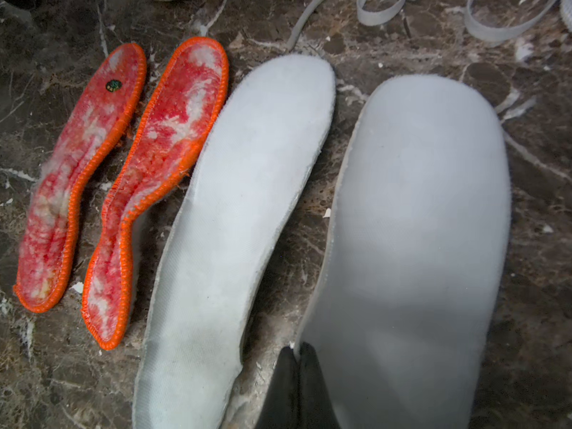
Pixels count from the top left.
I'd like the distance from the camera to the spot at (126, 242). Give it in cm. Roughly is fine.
roughly 16 cm

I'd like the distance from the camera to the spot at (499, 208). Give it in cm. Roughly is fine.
roughly 12 cm

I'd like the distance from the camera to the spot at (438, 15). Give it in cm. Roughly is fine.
roughly 16 cm

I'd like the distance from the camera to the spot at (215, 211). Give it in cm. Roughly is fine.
roughly 16 cm

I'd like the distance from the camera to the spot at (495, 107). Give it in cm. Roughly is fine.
roughly 14 cm

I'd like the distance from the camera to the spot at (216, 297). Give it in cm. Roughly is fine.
roughly 15 cm

